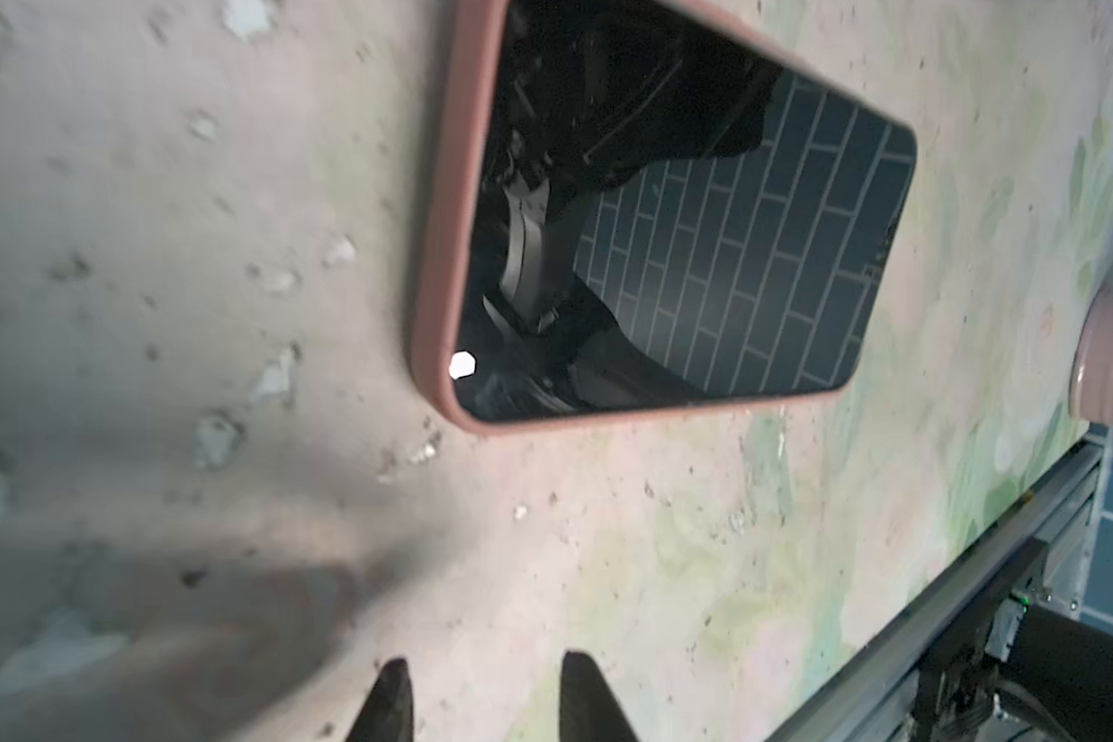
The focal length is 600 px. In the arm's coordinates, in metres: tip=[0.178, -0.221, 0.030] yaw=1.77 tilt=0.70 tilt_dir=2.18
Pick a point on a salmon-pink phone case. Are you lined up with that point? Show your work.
Salmon-pink phone case: pixel (481, 14)
Going straight down, the gripper lands at: (410, 614)
Offset right in the picture: about 0.011 m
Offset up in the picture: about 0.094 m
Picture right, in the arm's axes = (cos(yaw), sin(yaw)) = (cos(1.77), sin(1.77)) = (-0.198, 0.980)
Picture up, in the arm's axes = (-sin(yaw), cos(yaw)) = (-0.980, -0.198)
Move = offset right * picture right + offset up * picture up = 0.011 * (-0.198, 0.980) + 0.094 * (-0.980, -0.198) = (-0.094, -0.008) m
New position = tip + move = (0.178, -0.221) + (-0.094, -0.008) = (0.084, -0.229) m
Distance to move = sqrt((-0.094)^2 + (-0.008)^2) = 0.094 m
Lined up (within 0.02 m)? 0.094 >= 0.02, so no
